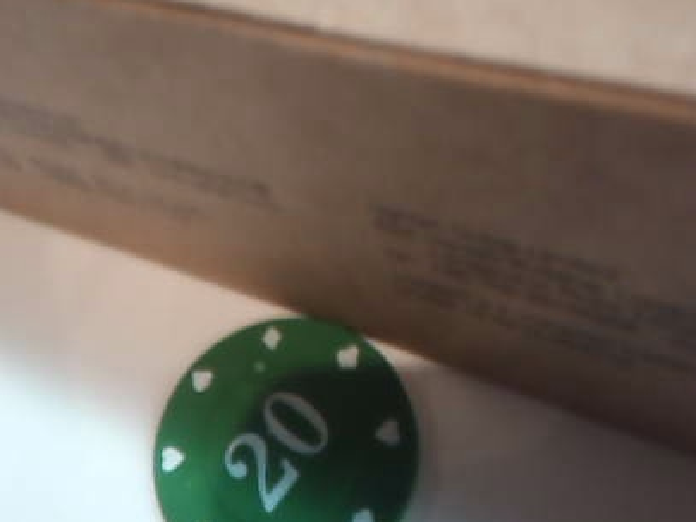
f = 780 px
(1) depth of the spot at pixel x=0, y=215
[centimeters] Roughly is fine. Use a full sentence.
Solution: The distance from the camera to the spot at pixel x=0, y=215 is 14 cm.
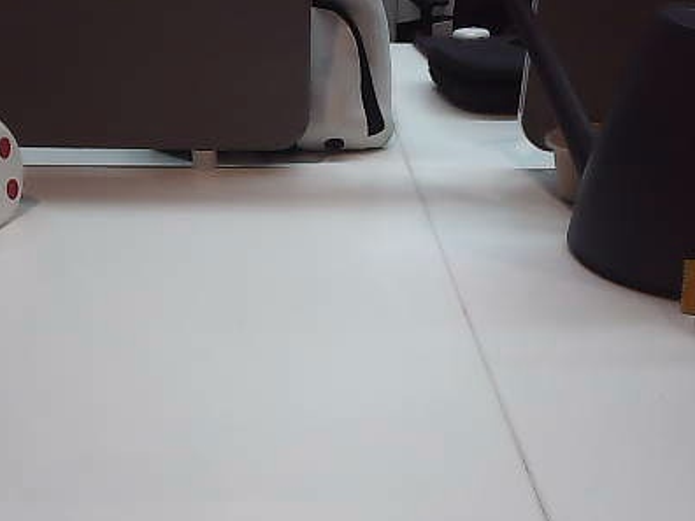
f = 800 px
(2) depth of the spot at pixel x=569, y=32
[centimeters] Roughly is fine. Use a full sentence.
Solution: The distance from the camera to the spot at pixel x=569, y=32 is 71 cm.
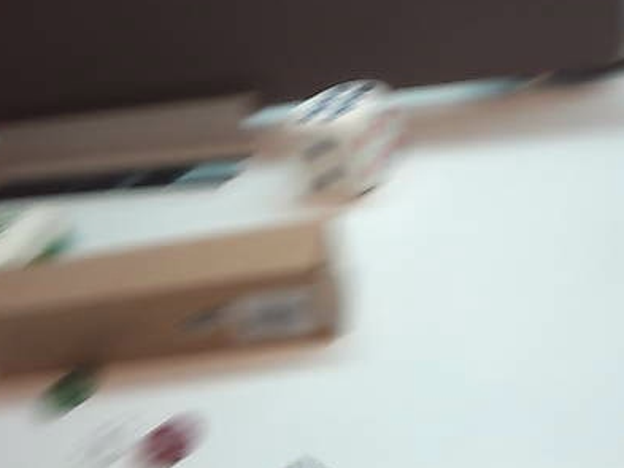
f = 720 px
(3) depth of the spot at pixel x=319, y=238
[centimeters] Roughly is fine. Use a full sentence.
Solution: The distance from the camera to the spot at pixel x=319, y=238 is 54 cm.
